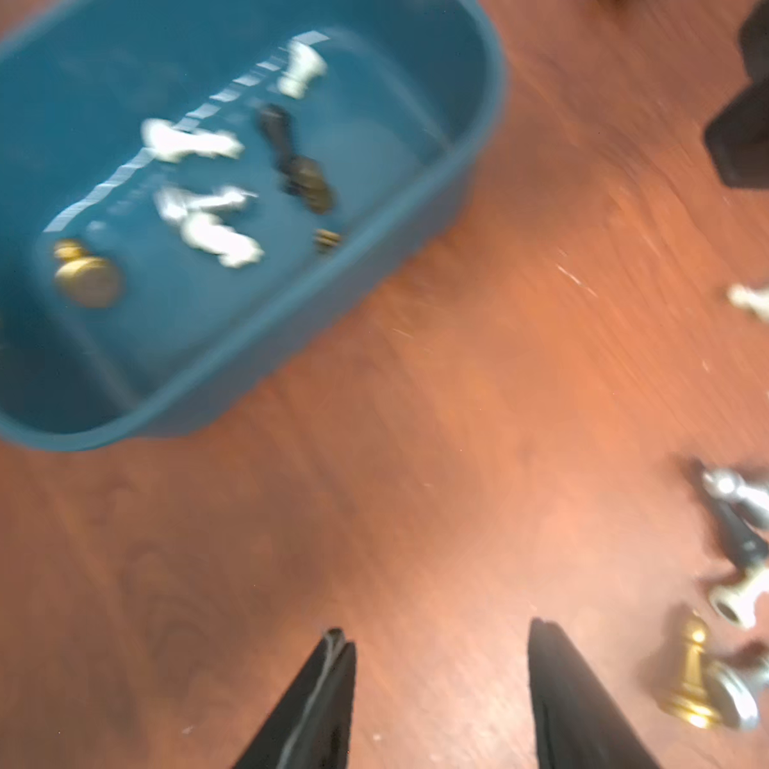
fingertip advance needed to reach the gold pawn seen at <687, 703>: 4.8 centimetres.
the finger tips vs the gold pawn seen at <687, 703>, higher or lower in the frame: Higher.
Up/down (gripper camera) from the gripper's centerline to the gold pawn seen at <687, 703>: Down.
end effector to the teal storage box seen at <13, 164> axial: 16.3 centimetres.
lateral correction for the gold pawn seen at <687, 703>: 10.6 centimetres to the right.
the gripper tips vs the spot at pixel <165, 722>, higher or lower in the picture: Higher.
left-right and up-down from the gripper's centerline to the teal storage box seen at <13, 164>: 20.5 centimetres to the left, 8.6 centimetres up.
